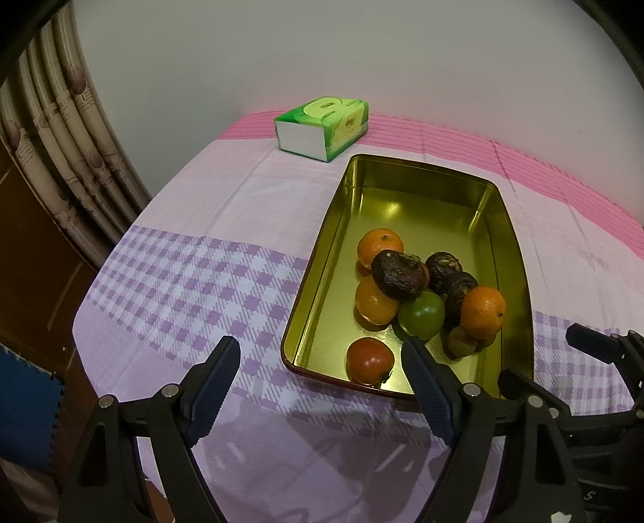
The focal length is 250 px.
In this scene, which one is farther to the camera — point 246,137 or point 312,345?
point 246,137

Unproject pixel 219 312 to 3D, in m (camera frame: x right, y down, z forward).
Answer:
(-0.091, 0.035, 0.211)

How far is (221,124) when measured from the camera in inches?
21.58

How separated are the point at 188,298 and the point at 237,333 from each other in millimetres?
71

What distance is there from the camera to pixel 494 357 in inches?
6.54

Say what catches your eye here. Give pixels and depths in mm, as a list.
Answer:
- gold metal tray (419, 196): 277 mm
- green fruit (422, 314): 167 mm
- red tomato (370, 361): 153 mm
- green tissue box (322, 126): 290 mm

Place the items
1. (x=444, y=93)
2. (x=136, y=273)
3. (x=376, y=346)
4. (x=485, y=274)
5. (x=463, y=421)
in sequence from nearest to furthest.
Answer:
(x=463, y=421)
(x=376, y=346)
(x=485, y=274)
(x=136, y=273)
(x=444, y=93)

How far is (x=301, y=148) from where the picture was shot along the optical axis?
0.339 metres

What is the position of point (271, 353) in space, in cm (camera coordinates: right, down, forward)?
(-3.9, 6.4, 19.1)

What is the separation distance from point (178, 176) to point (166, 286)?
24.6cm

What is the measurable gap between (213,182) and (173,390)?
1.121 feet

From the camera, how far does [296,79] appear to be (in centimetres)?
41.0

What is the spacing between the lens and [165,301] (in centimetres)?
22.5

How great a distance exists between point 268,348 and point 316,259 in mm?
82

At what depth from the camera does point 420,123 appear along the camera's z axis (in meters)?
0.404

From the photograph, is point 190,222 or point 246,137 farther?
point 246,137

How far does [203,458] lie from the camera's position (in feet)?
0.464

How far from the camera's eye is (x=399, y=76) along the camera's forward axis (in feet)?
1.137
